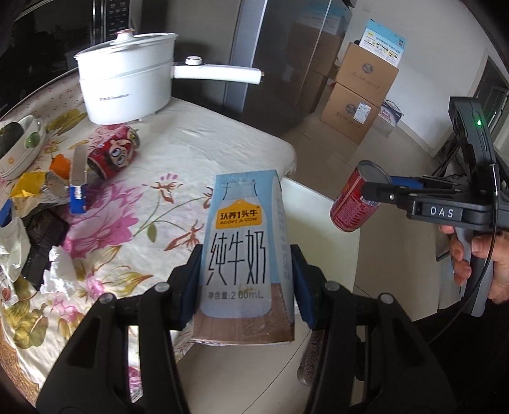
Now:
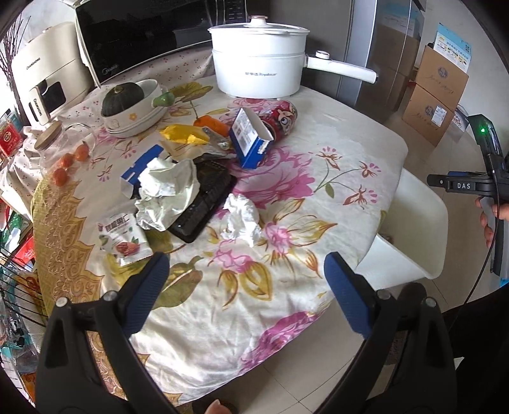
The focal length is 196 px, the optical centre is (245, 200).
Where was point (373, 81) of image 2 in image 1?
[257, 82]
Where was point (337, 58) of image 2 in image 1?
[219, 61]
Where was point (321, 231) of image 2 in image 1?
[133, 284]
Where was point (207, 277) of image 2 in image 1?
[51, 323]
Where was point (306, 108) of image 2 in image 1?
[165, 126]
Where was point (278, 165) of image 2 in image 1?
[106, 206]
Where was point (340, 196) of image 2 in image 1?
[164, 238]
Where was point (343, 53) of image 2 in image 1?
[228, 55]
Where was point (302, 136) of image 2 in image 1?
[144, 164]
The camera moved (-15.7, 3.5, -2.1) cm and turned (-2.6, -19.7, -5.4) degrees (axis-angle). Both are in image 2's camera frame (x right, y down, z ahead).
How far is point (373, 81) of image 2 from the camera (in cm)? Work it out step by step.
In image 1: (257, 82)
Lens distortion: too large to triangulate
Depth ≈ 36.4 cm
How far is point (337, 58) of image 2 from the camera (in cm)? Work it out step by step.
In image 1: (219, 61)
Lens distortion: too large to triangulate
Depth ≈ 42.5 cm
